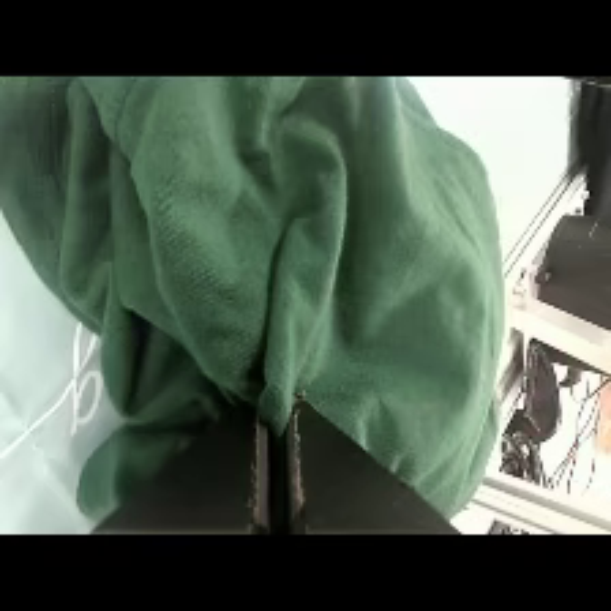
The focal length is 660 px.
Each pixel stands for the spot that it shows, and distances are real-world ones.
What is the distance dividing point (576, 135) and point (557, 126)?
0.06 m

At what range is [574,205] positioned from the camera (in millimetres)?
629

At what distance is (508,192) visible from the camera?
50.9 cm

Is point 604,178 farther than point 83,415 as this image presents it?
Yes

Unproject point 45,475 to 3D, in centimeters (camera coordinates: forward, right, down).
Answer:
(22.8, -8.3, 5.6)

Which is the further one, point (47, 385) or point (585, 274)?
point (585, 274)

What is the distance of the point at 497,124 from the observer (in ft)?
1.54

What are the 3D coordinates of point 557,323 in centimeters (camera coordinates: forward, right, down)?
(53.9, 22.5, 0.6)

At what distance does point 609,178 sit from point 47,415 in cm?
58.3

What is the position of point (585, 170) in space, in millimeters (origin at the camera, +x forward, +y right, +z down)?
(643, 295, -143)

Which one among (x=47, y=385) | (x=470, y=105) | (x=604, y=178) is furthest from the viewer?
(x=604, y=178)

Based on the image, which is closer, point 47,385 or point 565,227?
point 47,385

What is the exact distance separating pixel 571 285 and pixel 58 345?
0.47m

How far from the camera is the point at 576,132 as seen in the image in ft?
2.03

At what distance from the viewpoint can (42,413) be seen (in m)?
0.22

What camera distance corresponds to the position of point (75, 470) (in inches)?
9.32

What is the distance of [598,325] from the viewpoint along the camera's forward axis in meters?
0.53

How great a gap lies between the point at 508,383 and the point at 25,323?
482 millimetres

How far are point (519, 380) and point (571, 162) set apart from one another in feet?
0.70

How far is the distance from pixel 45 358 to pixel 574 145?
56.5 centimetres

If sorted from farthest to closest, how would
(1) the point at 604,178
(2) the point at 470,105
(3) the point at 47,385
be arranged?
(1) the point at 604,178 → (2) the point at 470,105 → (3) the point at 47,385

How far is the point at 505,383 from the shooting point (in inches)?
23.20

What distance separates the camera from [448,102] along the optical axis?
1.324 ft
